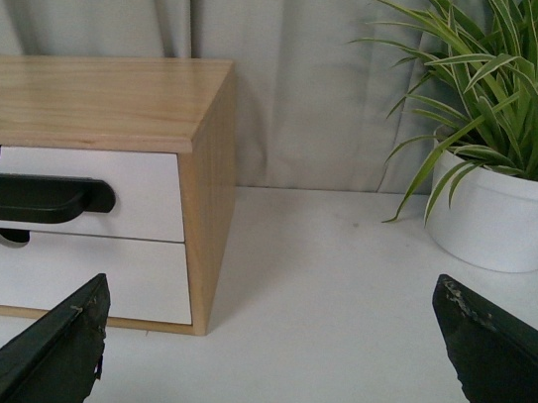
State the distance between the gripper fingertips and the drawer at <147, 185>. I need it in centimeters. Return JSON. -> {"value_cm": 21.1}
